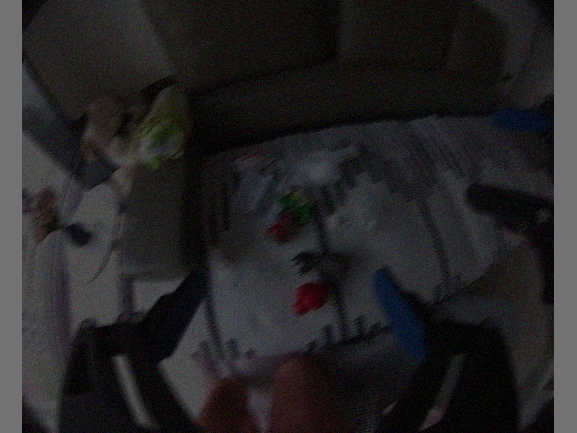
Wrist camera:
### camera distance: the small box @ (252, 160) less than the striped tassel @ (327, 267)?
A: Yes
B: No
B

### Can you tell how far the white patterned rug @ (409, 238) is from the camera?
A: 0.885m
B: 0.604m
B

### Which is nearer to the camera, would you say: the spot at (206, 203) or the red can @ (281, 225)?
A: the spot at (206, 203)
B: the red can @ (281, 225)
B

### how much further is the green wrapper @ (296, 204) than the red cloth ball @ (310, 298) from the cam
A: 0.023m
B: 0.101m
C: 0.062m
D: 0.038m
B

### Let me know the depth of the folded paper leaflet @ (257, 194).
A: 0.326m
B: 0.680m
B

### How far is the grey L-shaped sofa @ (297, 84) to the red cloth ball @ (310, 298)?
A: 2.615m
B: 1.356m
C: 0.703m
C

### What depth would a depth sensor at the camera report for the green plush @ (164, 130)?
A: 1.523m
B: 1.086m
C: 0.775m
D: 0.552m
D

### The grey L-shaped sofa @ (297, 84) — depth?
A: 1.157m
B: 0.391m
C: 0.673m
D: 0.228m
C

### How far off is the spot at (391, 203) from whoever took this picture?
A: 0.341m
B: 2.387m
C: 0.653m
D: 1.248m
C

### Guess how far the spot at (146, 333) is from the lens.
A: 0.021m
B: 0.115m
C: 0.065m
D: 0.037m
C

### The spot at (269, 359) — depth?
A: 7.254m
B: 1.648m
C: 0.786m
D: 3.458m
C

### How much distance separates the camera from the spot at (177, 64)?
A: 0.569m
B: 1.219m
A

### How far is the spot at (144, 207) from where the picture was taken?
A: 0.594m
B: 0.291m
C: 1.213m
A

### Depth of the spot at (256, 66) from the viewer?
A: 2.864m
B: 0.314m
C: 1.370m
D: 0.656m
D

